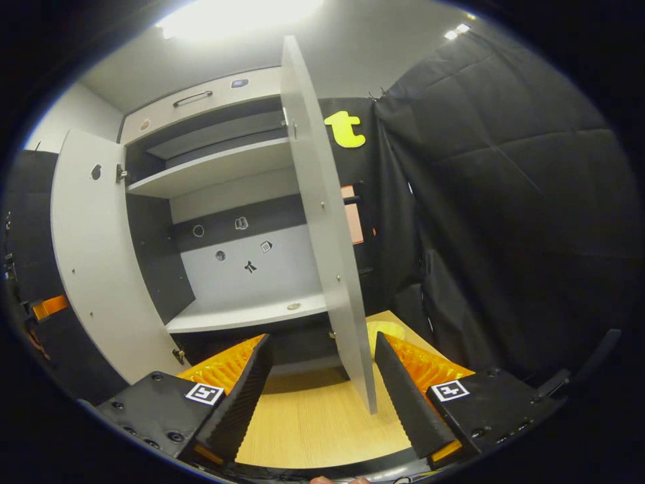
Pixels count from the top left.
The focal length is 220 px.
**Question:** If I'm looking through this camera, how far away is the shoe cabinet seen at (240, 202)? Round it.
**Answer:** It's roughly 72 centimeters from the lens.

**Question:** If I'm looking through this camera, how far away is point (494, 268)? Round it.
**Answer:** It's roughly 64 centimeters from the lens.

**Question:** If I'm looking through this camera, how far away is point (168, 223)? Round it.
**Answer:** It's roughly 64 centimeters from the lens.

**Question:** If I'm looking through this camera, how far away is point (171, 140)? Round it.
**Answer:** It's roughly 47 centimeters from the lens.

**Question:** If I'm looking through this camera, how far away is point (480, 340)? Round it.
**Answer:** It's roughly 73 centimeters from the lens.

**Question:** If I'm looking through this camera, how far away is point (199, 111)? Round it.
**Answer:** It's roughly 38 centimeters from the lens.

